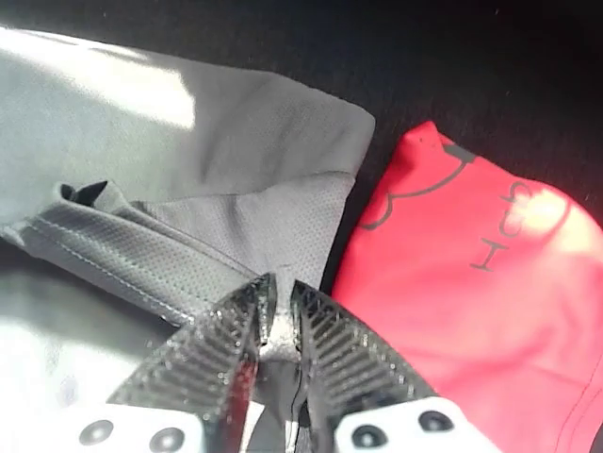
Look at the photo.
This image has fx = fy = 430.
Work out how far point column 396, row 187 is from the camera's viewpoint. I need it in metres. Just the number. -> 0.218
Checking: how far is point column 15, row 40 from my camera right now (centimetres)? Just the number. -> 20.8
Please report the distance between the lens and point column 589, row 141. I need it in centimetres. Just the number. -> 25.2
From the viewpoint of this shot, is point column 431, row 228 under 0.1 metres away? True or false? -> False
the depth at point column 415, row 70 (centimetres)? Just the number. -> 24.0
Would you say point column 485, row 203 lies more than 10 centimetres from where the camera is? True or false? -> True
